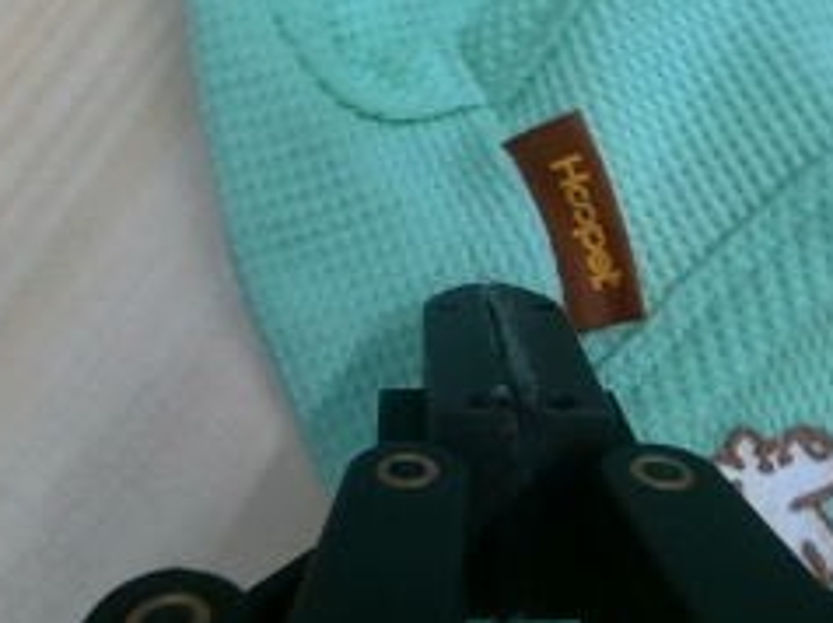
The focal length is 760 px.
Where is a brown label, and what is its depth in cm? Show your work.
Pixel: (575, 211)
Edge pixels: (543, 126), (618, 322)
Span in pixels = √((618 − 543)² + (322 − 126)²) = 210 px
Real span ≈ 2.8 cm
Depth = focal length × real span ÷ span in pixels = 760 × 2.8 ÷ 210 = 10.1 cm
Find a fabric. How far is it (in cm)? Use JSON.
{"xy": [761, 145], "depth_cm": 9.9}
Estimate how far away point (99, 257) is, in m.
0.120
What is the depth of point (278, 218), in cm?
10.0
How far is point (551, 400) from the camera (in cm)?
7.7
